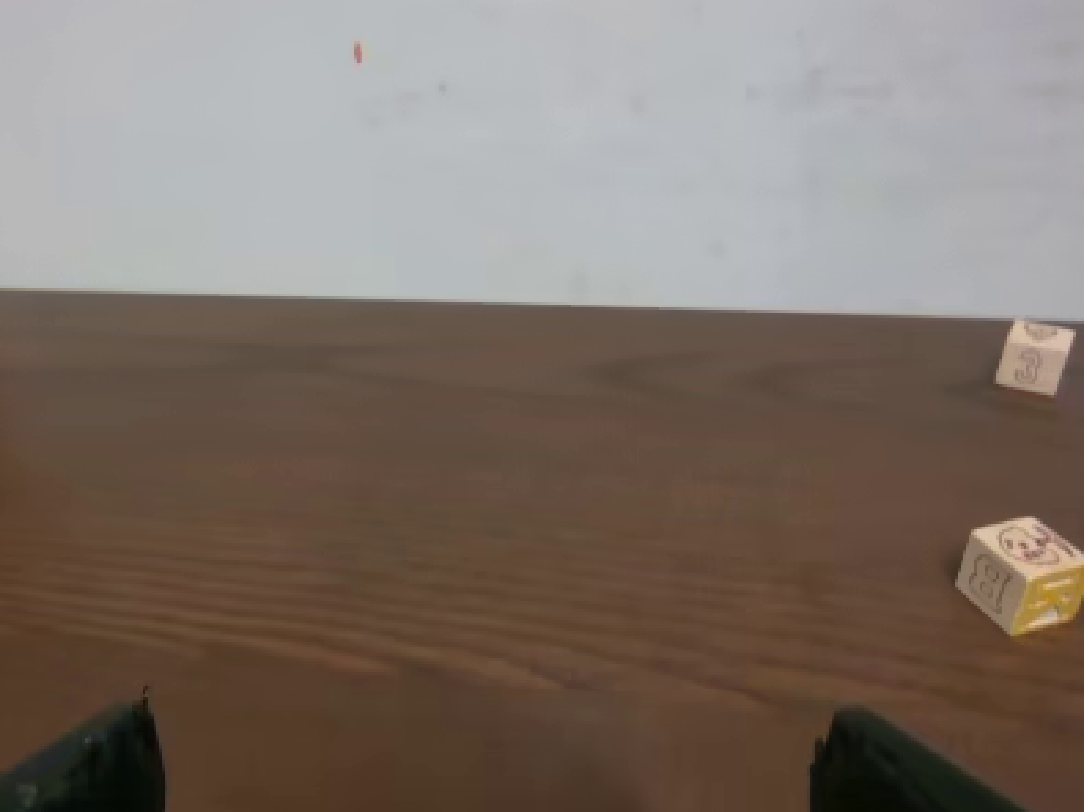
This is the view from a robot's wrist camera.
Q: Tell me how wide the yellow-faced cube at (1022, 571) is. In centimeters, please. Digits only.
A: 4.5
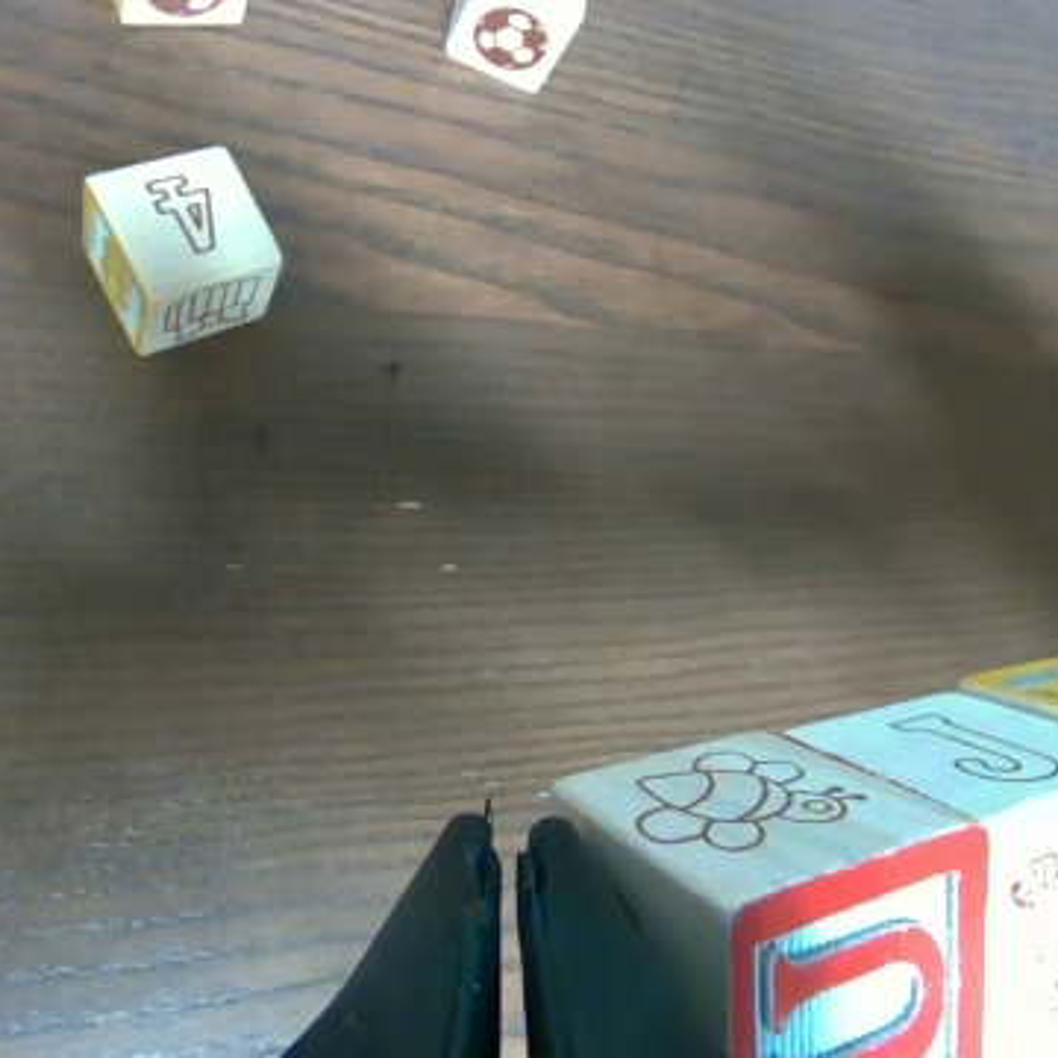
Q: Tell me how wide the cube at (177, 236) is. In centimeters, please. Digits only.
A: 3.7
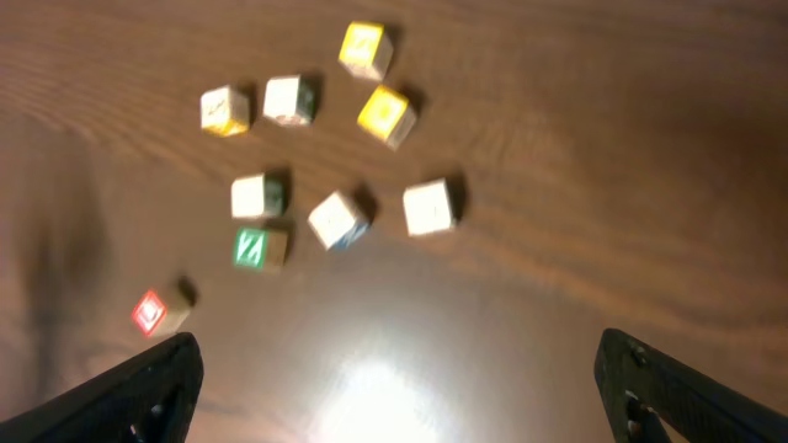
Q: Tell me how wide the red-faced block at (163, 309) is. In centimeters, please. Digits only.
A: 4.0
